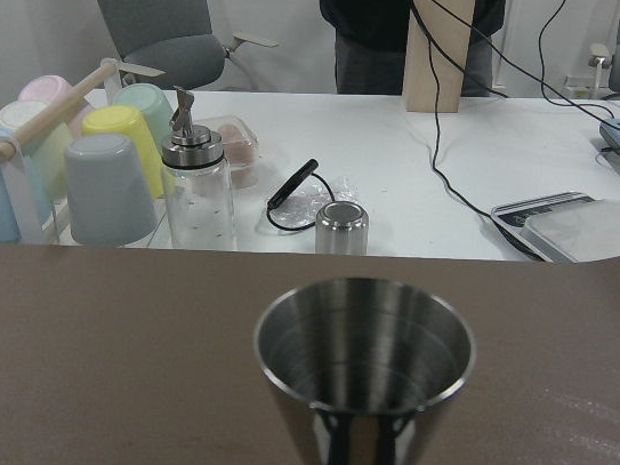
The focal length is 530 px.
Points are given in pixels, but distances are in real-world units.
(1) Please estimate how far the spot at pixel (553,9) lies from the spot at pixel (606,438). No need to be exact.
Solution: ~219 centimeters
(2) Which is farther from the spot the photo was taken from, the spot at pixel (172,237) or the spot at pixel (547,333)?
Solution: the spot at pixel (172,237)
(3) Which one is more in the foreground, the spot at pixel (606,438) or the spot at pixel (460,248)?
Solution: the spot at pixel (606,438)
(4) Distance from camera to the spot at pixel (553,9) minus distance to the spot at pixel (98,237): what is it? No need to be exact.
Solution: ~161 centimeters
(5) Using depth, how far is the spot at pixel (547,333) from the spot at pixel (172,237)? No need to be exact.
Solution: ~31 centimeters
